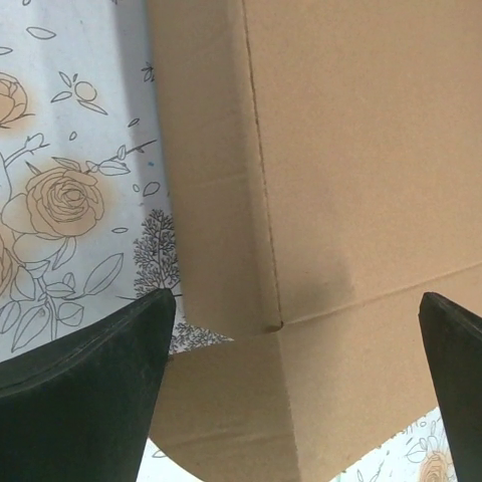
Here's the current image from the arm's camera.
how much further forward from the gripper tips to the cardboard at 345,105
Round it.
0.07 m.
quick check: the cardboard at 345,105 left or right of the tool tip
Right.
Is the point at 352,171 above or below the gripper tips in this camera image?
Above.
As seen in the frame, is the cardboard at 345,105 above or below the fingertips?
Above.
